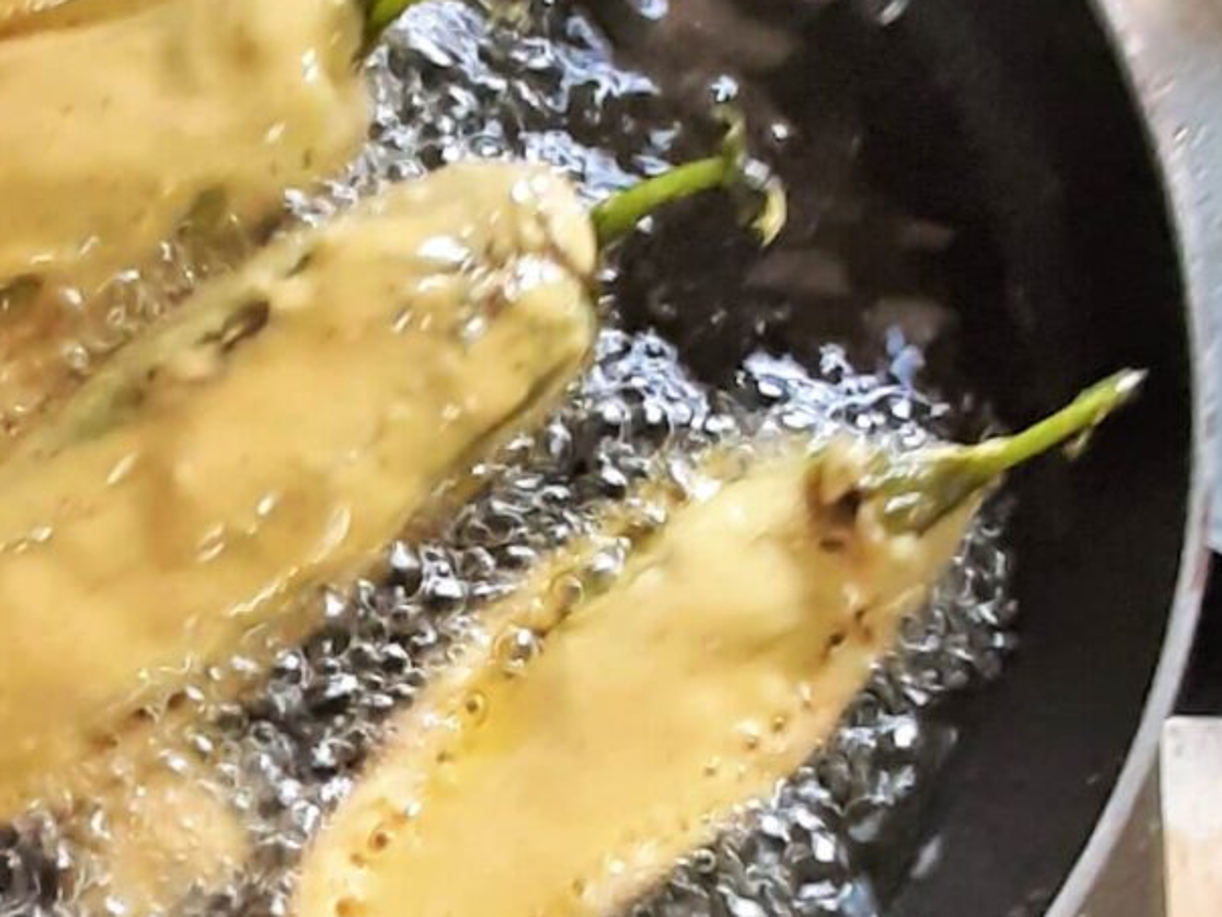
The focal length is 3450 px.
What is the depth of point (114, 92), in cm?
45.4
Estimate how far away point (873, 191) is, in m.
0.477
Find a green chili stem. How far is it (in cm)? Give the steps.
Position in the image: (992, 456)
Edges: (881, 509), (1146, 377)
Span in the image = √((1146 - 881)² + (509 - 377)²) = 296 px
Actual span ≈ 3.8 cm
Depth = focal length × actual span / span in the image = 3450 × 3.8 / 296 = 44.3 cm
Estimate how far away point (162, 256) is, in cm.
46.9
